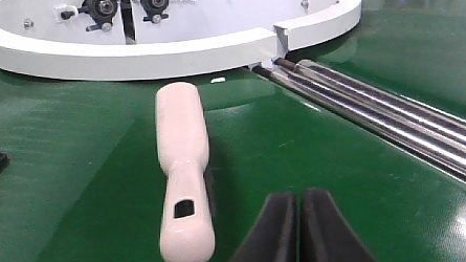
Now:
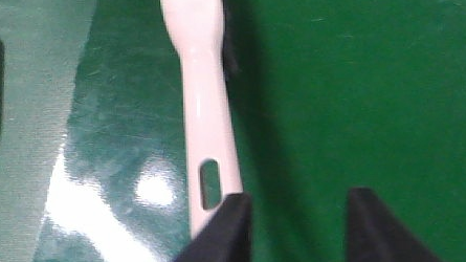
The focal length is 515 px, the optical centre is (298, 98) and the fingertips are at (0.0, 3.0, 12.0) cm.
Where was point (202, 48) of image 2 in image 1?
[188, 159]
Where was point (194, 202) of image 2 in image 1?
[166, 218]
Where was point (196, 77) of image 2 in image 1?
[180, 171]
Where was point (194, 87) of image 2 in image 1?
[177, 175]
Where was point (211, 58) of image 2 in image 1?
[194, 164]
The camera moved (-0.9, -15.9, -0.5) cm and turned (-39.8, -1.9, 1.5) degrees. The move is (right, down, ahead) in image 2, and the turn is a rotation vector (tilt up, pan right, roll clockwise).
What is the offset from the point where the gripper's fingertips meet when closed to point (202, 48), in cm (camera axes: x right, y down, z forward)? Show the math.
Same point in image 1: (188, 159)
Lens distortion: small
With the camera's turn undone = (188, 159) rotated by (39.8, 1.9, -1.5) degrees = (185, -232)
Parallax in y = -232 - 48 = -280 px
Pixels from centre = -232 - 98 = -330 px
Depth = (focal length × move down - pixels from centre × move ahead) / parallax = (515 × (-15.9) - (-330) × (-0.5)) / (-280) = (-8188.5 - 165) / (-280) = -8353.5 / (-280) = 29.8 cm
Right of the camera = (x - centre x) × depth / focal length = (202 - 298) × 29.8 / 515 = -5.6 cm
Down from the camera = (y - centre y) × depth / focal length = (48 - 98) × 29.8 / 515 = -2.9 cm
Offset = (right, down, depth) - fingertips = (-5.6, -2.9, 29.8) - (0.0, 3.0, 12.0) = (-5.6, -5.9, 17.8) cm
Between the fingers? no
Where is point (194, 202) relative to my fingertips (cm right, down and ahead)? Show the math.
Same point in image 1: (166, 218)
Lens distortion: small
With the camera's turn undone = (166, 218) rotated by (39.8, 1.9, -1.5) degrees = (172, -156)
Parallax in y = -156 - 202 = -358 px
Pixels from centre = -156 - 98 = -254 px
Depth = (focal length × move down - pixels from centre × move ahead) / parallax = (515 × (-15.9) - (-254) × (-0.5)) / (-358) = (-8188.5 - 127) / (-358) = -8315.5 / (-358) = 23.2 cm
Right of the camera = (x - centre x) × depth / focal length = (194 - 298) × 23.2 / 515 = -4.7 cm
Down from the camera = (y - centre y) × depth / focal length = (202 - 98) × 23.2 / 515 = 4.7 cm
Offset = (right, down, depth) - fingertips = (-4.7, 4.7, 23.2) - (0.0, 3.0, 12.0) = (-4.7, 1.7, 11.2) cm
Between the fingers? no
